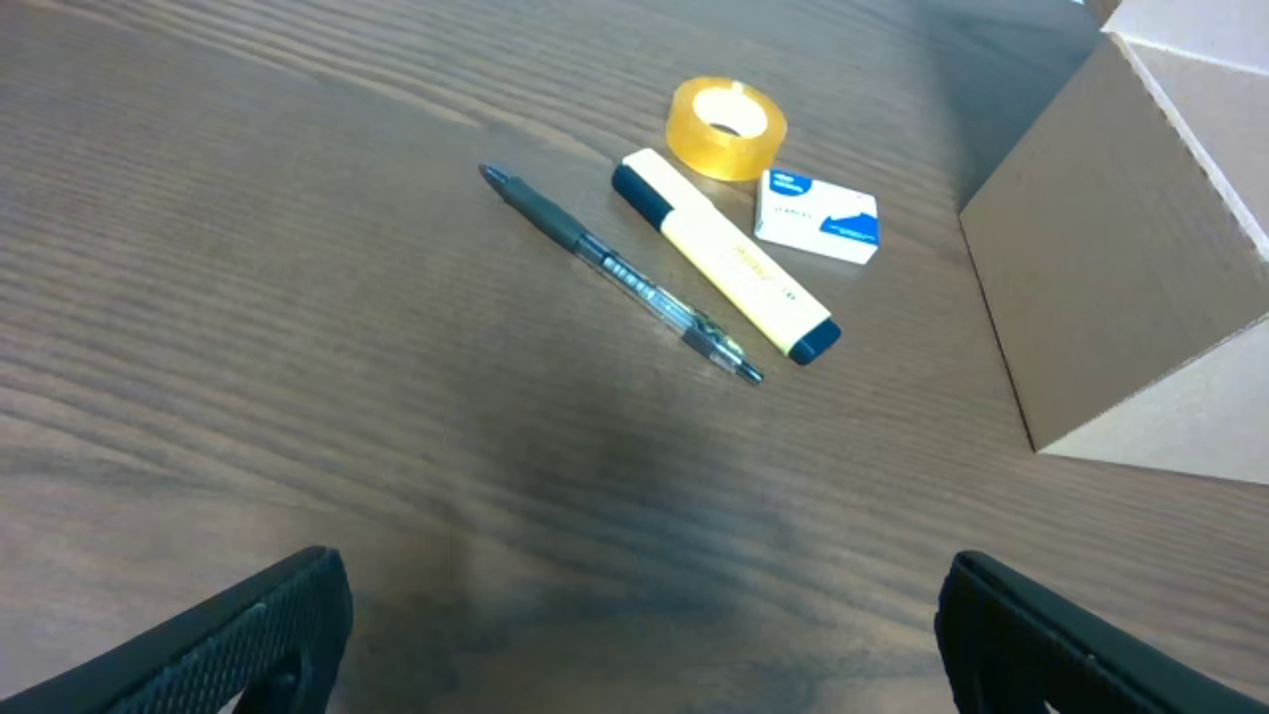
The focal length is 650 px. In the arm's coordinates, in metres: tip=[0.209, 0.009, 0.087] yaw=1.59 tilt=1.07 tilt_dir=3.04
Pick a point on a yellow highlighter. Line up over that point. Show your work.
Yellow highlighter: pixel (742, 270)
Spot straight below the gripper: (559, 682)
Gap right in the picture: about 0.060 m
Gap up in the picture: about 0.147 m
Picture right, in the arm's axes = (cos(yaw), sin(yaw)) = (cos(1.59), sin(1.59)) = (-0.019, 1.000)
Picture up, in the arm's axes = (-sin(yaw), cos(yaw)) = (-1.000, -0.019)
Move = gap right * picture right + gap up * picture up = 0.060 * (-0.019, 1.000) + 0.147 * (-1.000, -0.019) = (-0.148, 0.057) m
Target = tip + move = (0.209, 0.009) + (-0.148, 0.057) = (0.061, 0.066) m
Length of the move = sqrt((-0.148)^2 + 0.057^2) = 0.159 m
Lined up before moving (within 0.02 m)? 0.159 >= 0.02, so no
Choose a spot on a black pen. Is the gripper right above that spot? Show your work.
Black pen: pixel (558, 225)
Spot straight below the gripper: (559, 682)
Gap right in the picture: about -0.014 m
Gap up in the picture: about 0.161 m
Picture right, in the arm's axes = (cos(yaw), sin(yaw)) = (cos(1.59), sin(1.59)) = (-0.019, 1.000)
Picture up, in the arm's axes = (-sin(yaw), cos(yaw)) = (-1.000, -0.019)
Move = gap right * picture right + gap up * picture up = -0.014 * (-0.019, 1.000) + 0.161 * (-1.000, -0.019) = (-0.161, -0.017) m
Target = tip + move = (0.209, 0.009) + (-0.161, -0.017) = (0.048, -0.008) m
Length of the move = sqrt((-0.161)^2 + (-0.017)^2) = 0.162 m
Lined up (within 0.02 m)? 0.162 >= 0.02, so no
